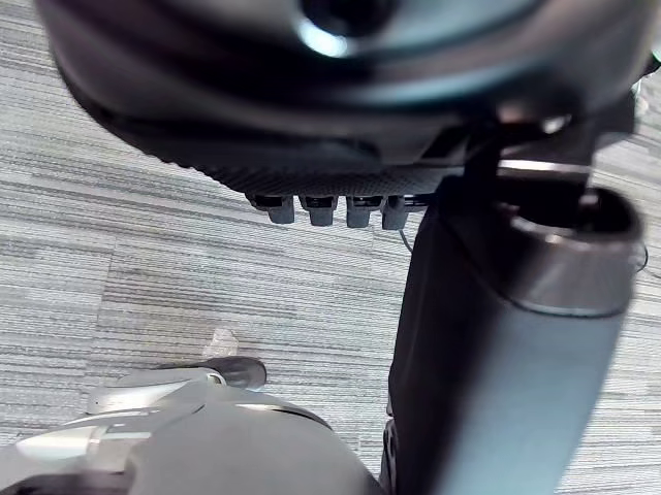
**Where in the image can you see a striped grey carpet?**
(155, 279)

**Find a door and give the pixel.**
I don't see the door anywhere in the frame.

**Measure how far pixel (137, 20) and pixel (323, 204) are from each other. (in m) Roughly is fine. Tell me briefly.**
I'd say 0.10 m.

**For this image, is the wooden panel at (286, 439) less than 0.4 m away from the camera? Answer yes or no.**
I don't see any wooden panel in this image.

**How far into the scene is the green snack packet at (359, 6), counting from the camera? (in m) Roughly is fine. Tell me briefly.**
I can't see the green snack packet here.

